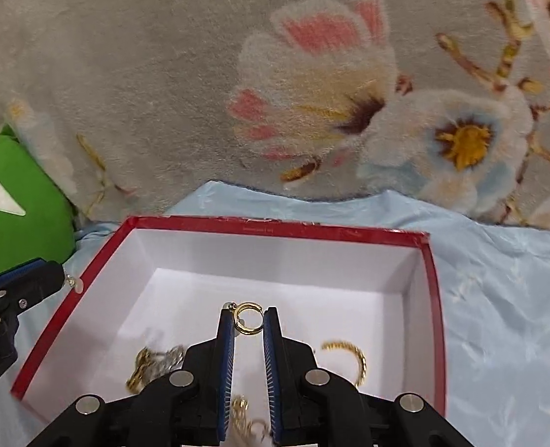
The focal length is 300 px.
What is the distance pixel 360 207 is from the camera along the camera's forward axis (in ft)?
1.172

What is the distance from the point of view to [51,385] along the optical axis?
0.675 ft

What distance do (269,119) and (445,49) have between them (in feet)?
0.645

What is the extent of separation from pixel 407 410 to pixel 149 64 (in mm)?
351

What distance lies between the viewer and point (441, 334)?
0.585ft

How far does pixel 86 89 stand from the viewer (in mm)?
299

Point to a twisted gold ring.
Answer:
(352, 360)

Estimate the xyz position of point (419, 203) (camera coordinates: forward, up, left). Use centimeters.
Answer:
(33.4, 2.5, -17.1)

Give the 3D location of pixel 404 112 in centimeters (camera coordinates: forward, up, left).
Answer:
(27.8, 11.4, -13.3)

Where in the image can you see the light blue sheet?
(544, 332)

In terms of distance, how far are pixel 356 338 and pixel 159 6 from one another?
0.379 meters

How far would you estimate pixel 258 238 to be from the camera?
30.5cm

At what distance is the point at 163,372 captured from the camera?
0.256m

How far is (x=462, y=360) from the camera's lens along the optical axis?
9.66 inches

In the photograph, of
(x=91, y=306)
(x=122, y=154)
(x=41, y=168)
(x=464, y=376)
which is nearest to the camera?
(x=464, y=376)

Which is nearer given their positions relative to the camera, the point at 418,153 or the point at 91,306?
the point at 91,306

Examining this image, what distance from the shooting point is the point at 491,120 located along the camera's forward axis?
9.79 inches

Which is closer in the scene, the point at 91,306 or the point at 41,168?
the point at 91,306

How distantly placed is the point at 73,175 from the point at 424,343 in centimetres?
51.3
